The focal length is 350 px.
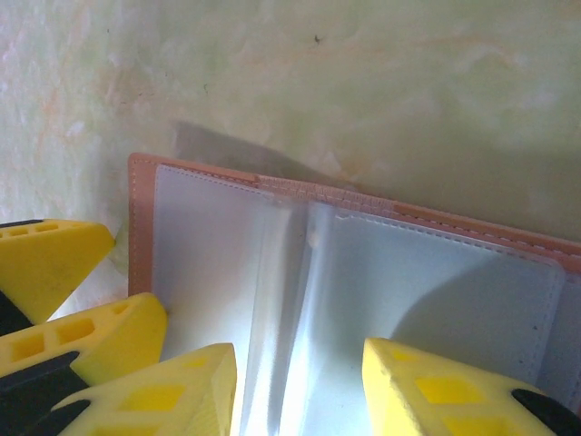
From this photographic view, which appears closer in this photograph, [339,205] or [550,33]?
[550,33]

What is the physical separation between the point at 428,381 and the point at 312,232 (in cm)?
4.9

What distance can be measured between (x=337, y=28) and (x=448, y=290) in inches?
2.98

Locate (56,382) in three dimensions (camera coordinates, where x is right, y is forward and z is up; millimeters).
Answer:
(-60, 88, -42)

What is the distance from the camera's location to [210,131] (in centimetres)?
13.7

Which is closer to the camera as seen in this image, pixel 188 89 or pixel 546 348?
pixel 546 348

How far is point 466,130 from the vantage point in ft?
0.26

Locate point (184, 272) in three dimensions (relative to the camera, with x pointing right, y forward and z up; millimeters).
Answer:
(-41, 135, -20)

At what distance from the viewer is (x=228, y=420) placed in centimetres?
8.5

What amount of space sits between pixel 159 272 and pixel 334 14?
0.369 ft

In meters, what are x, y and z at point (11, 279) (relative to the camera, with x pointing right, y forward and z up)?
(-0.128, 0.159, -0.028)

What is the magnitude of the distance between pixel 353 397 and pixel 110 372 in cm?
7.1

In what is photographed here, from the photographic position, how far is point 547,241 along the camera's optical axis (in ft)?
0.23

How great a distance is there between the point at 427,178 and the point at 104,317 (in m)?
0.11

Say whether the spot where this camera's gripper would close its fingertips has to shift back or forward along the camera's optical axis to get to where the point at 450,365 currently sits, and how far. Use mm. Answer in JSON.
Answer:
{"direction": "back", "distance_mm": 20}

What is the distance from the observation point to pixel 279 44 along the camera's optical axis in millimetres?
112

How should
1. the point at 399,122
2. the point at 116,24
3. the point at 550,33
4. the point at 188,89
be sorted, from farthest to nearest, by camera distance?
the point at 116,24, the point at 188,89, the point at 399,122, the point at 550,33

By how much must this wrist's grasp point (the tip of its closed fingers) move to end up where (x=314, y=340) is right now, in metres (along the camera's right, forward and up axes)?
(0.005, 0.015, -0.001)

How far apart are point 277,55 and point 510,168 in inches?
2.98

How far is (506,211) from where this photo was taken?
76 mm

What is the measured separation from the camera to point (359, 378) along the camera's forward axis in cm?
10.0

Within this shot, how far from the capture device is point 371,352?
0.08 m

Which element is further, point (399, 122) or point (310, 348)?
point (310, 348)

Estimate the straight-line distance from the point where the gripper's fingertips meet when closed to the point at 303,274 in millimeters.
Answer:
24

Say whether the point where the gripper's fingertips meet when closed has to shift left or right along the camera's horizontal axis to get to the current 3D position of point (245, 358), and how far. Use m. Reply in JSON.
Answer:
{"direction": "left", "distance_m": 0.019}

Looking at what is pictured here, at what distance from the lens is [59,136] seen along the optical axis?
0.24 m

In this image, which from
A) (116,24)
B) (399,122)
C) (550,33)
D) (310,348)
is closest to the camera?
(550,33)
